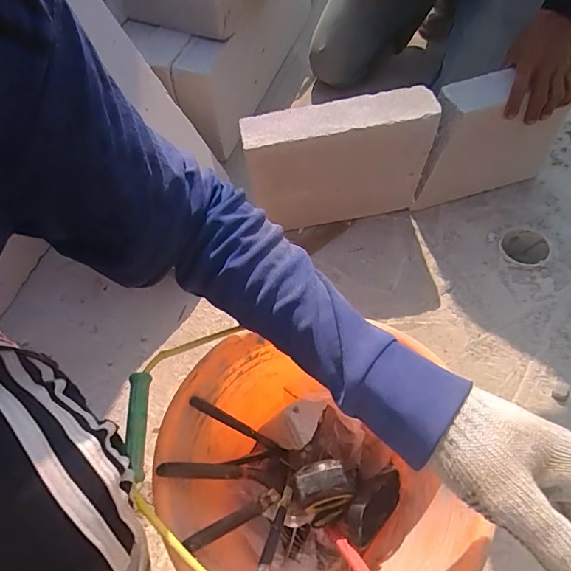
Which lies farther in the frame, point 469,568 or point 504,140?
point 504,140

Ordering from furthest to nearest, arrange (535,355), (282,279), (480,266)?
1. (480,266)
2. (535,355)
3. (282,279)

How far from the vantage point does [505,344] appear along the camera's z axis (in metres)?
0.679

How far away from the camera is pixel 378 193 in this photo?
781 millimetres

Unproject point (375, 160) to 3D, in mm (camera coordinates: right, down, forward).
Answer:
(142, -198, 719)

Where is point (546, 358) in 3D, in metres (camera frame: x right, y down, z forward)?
(0.384, 0.108, 0.669)

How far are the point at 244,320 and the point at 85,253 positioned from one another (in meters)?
0.135

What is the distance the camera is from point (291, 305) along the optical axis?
0.341m

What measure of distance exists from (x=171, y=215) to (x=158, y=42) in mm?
635

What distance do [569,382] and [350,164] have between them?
454 millimetres

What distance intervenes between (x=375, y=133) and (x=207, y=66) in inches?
13.28

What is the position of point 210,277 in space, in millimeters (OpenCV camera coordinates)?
(-60, -7, 363)

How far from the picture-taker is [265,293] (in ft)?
1.142

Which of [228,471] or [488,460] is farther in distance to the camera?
[228,471]

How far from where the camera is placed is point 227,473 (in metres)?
0.480

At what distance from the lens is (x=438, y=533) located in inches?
17.81

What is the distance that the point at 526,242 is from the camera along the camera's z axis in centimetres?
76.6

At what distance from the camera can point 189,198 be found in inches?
13.38

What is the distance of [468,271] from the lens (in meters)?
0.744

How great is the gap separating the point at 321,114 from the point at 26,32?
1.699 ft

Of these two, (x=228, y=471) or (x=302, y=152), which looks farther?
(x=302, y=152)

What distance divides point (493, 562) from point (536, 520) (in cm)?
35.9

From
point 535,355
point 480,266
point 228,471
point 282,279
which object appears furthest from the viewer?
point 480,266
